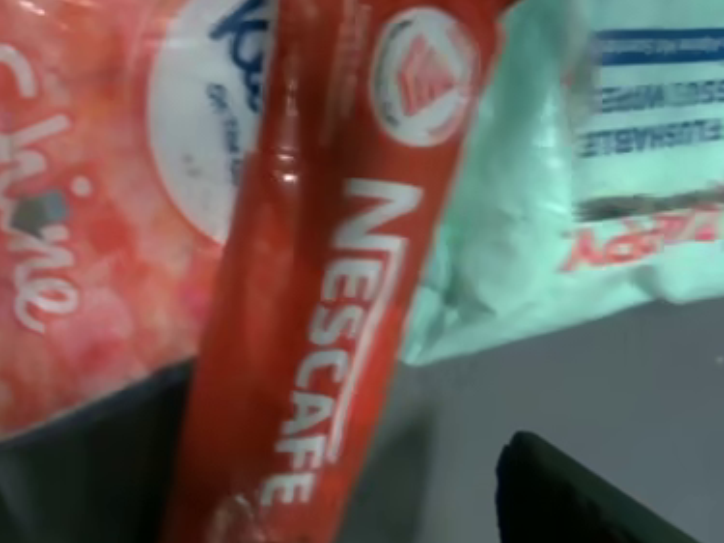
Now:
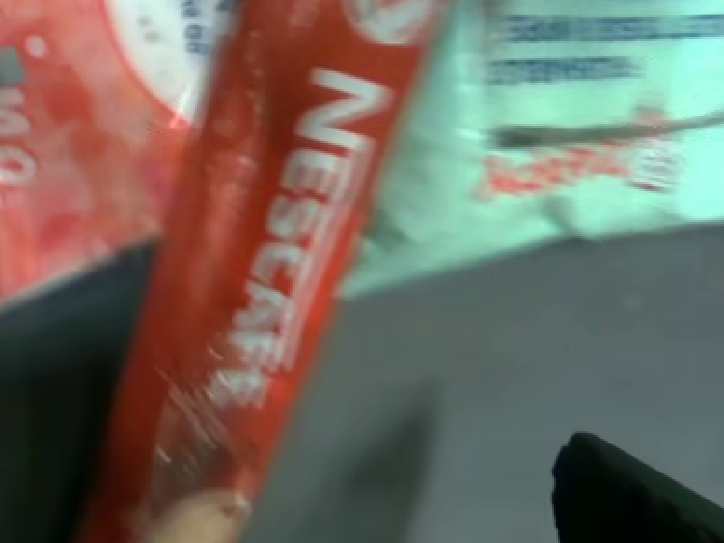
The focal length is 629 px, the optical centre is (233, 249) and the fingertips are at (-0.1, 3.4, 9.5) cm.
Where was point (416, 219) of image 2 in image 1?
[498, 291]
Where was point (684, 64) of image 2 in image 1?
out of view
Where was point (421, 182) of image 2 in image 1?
[507, 255]
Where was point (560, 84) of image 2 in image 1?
[650, 151]
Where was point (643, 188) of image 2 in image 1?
out of view
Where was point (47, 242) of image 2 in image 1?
[87, 367]
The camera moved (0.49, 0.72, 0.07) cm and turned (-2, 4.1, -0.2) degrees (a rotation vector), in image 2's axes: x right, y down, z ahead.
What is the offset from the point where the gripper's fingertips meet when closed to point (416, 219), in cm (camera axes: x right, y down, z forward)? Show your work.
Same point in image 1: (498, 291)
Lens distortion: small
Without the rotation = (498, 291) rotated by (2, -4.1, 0.2) degrees = (446, 269)
Parallax in y = 269 - 219 = 50 px
Pixels from centre = 269 - 249 = 20 px
Depth = (focal length * move down - pixels from centre * move ahead) / parallax = (629 * 0.72 - 20 * 0.07) / 50 = (452.88 - 1.4) / 50 = 451.48 / 50 = 9.0 cm
Right of the camera = (x - centre x) * depth / focal length = (416 - 233) * 9.0 / 629 = 2.6 cm
Down from the camera = (y - centre y) * depth / focal length = (219 - 249) * 9.0 / 629 = -0.4 cm
Offset = (right, down, depth) - fingertips = (2.6, -0.4, 9.0) - (-0.1, 3.4, 9.5) = (2.7, -3.8, -0.5) cm
Would closing now pinch that exact spot? no
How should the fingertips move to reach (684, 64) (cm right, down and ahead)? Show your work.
Same point in image 1: out of view, so can't triangulate
Depth by eye ~ 10.2 cm
Right of the camera = (x - centre x) * depth / focal length = (684 - 233) * 10.2 / 629 = 7.3 cm
Down from the camera = (y - centre y) * depth / focal length = (64 - 249) * 10.2 / 629 = -3.0 cm
Offset = (right, down, depth) - fingertips = (7.3, -3.0, 10.2) - (-0.1, 3.4, 9.5) = (7.4, -6.4, 0.7) cm
Would closing now pinch that exact spot? no
